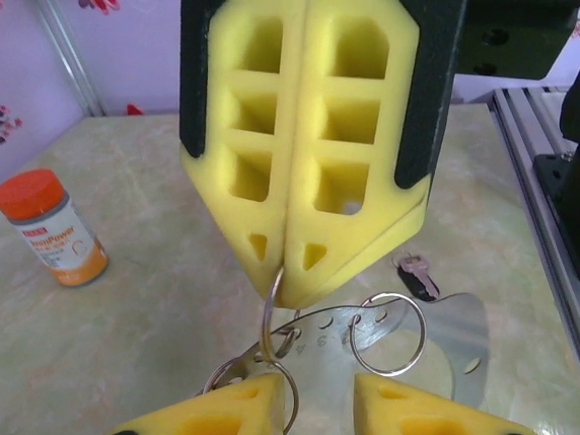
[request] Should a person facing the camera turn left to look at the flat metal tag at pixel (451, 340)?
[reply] yes
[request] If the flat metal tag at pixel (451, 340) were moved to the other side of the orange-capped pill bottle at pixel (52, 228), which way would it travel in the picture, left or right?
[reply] left
